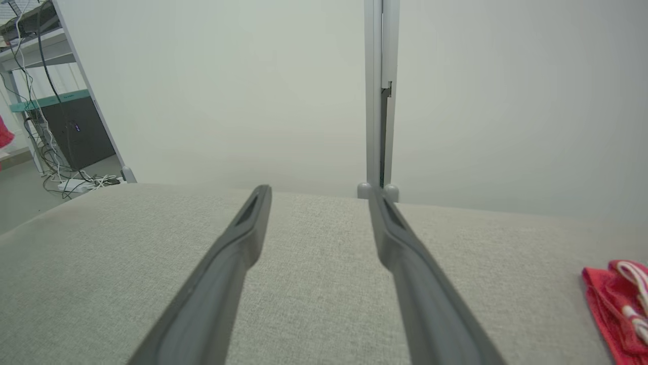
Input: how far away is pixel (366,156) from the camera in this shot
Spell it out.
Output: Sixty-five centimetres.
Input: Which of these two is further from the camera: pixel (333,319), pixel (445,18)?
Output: Pixel (445,18).
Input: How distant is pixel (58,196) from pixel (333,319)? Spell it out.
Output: Two hundred one centimetres.
